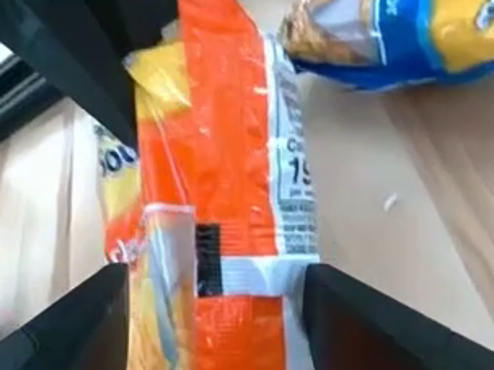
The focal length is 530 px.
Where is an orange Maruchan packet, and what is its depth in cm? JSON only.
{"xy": [233, 139], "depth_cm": 11.1}
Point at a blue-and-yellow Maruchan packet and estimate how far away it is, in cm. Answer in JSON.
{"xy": [418, 12], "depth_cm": 17.5}
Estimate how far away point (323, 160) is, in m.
0.223
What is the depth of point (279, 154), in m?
0.111
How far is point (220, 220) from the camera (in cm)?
10.8
